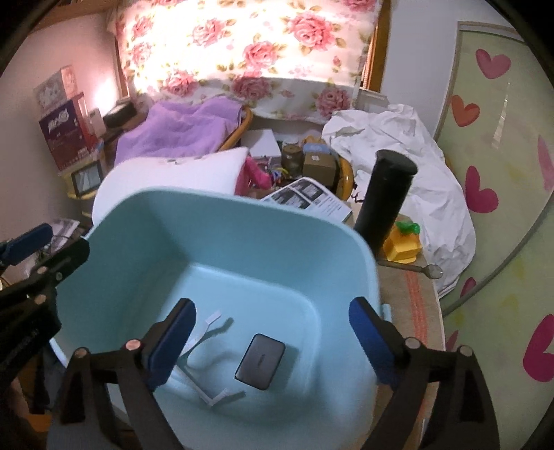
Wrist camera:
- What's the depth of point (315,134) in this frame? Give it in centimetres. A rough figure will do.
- 101 centimetres
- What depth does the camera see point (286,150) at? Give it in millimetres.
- 943 millimetres
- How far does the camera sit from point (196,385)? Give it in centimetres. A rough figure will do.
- 22 centimetres
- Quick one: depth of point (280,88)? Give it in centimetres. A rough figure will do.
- 83 centimetres
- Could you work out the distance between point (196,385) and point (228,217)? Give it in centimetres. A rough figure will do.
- 23 centimetres
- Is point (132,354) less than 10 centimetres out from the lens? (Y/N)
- Y
